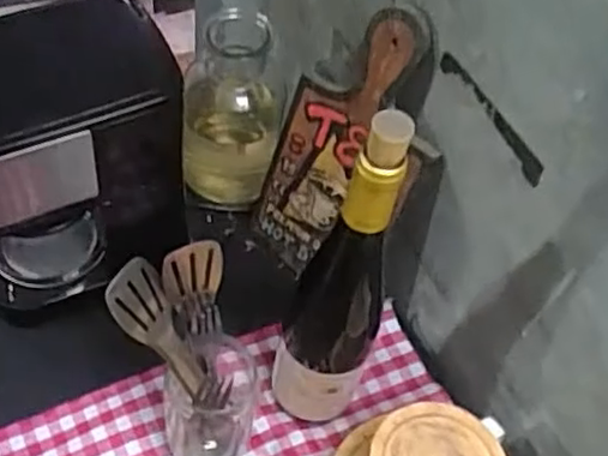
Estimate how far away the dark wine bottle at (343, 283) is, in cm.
55.8
